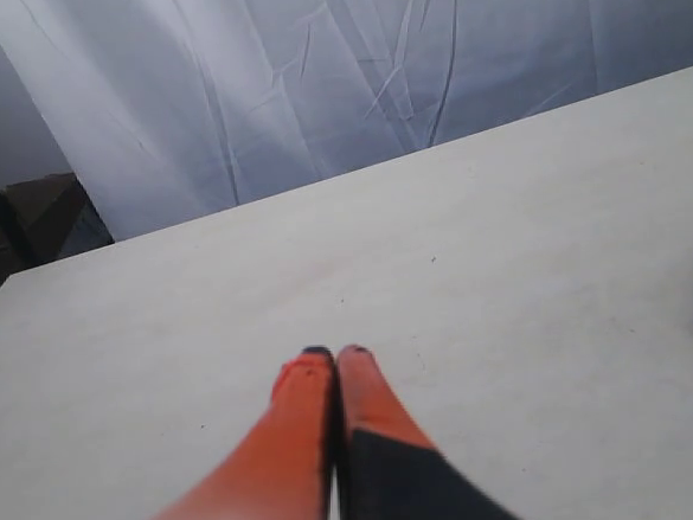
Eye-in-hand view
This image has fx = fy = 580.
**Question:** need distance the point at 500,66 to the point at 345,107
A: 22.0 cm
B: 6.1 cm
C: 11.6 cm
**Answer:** A: 22.0 cm

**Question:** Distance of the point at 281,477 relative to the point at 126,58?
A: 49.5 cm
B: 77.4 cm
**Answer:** B: 77.4 cm

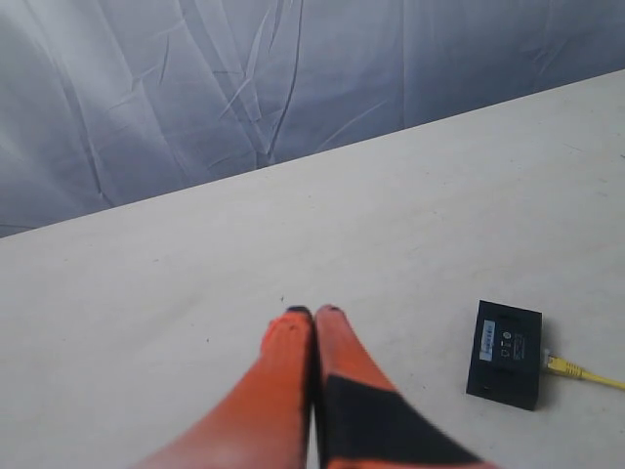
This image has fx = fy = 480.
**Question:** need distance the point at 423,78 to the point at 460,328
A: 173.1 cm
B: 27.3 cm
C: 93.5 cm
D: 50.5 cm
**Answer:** D: 50.5 cm

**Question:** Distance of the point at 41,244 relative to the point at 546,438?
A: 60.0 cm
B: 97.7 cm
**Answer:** A: 60.0 cm

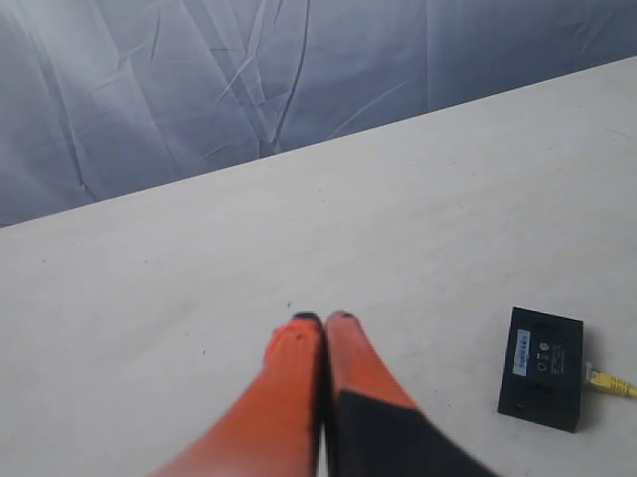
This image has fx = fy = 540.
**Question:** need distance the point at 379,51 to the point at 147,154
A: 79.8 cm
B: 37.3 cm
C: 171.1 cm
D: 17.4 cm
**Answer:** B: 37.3 cm

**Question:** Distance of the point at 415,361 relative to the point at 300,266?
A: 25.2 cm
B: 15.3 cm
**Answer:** B: 15.3 cm

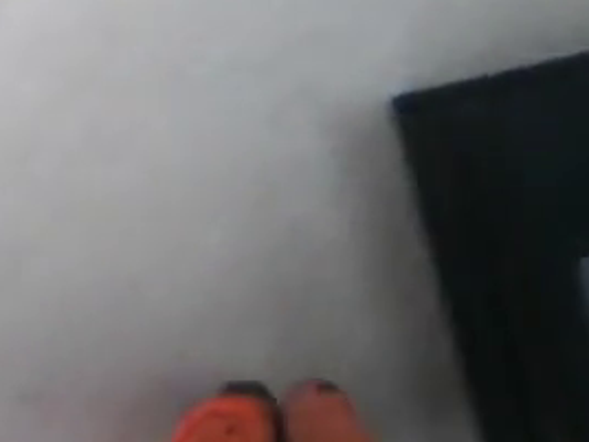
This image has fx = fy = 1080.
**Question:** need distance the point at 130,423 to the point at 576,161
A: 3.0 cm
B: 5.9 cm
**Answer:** B: 5.9 cm

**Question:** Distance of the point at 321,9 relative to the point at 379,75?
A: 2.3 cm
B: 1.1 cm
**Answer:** B: 1.1 cm

